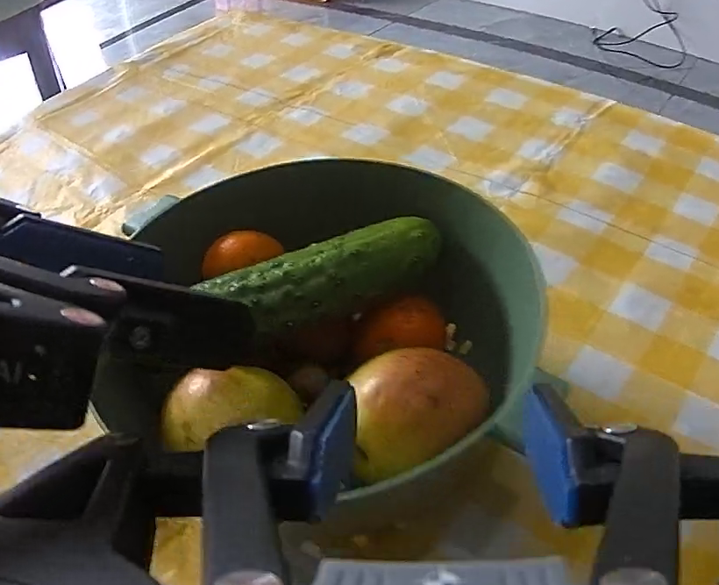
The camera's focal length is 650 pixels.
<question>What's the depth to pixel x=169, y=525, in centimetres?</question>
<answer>28.3 centimetres</answer>
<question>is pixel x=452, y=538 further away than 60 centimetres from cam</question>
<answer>no</answer>
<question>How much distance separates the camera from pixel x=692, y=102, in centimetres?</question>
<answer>130.5 centimetres</answer>
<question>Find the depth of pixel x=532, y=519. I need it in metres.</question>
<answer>0.270 metres</answer>
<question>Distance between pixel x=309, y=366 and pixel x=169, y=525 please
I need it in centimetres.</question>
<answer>10.2 centimetres</answer>
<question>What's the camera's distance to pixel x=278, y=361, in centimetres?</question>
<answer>30.0 centimetres</answer>
